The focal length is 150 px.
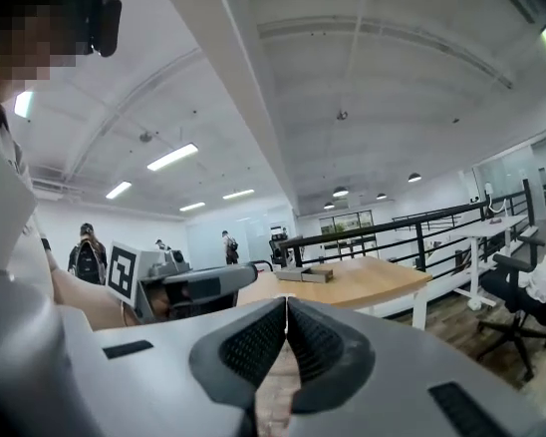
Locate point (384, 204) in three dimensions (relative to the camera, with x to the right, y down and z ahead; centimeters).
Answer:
(497.1, -69.5, 573.4)

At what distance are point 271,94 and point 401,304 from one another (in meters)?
3.74

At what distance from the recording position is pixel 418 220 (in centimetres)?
121.2

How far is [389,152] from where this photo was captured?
4309 millimetres

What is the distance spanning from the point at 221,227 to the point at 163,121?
174.06 inches

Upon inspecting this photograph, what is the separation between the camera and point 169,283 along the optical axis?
135mm

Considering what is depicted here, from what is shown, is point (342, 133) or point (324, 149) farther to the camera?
point (324, 149)

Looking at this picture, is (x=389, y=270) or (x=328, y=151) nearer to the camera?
(x=389, y=270)

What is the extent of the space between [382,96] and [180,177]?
5.95 meters

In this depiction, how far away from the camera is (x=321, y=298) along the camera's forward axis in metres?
0.61

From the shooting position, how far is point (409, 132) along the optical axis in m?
3.23

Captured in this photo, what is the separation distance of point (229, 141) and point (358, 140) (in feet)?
11.98

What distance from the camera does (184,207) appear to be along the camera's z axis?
20.408 feet

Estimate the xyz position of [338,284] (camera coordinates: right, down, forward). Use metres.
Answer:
(0.352, 0.363, 0.731)

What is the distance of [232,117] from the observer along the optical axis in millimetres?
2779

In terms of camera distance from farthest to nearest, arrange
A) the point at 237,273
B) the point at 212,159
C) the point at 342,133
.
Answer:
the point at 212,159, the point at 342,133, the point at 237,273

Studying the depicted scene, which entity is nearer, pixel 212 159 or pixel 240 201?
pixel 212 159

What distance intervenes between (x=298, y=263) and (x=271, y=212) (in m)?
4.50

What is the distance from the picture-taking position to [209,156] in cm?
391.9

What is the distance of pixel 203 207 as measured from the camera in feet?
20.88

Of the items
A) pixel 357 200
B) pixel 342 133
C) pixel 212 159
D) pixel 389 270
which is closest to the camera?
pixel 389 270

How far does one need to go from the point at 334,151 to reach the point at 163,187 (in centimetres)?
599.5

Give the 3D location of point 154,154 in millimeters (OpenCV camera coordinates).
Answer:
(-3001, -1627, 3189)
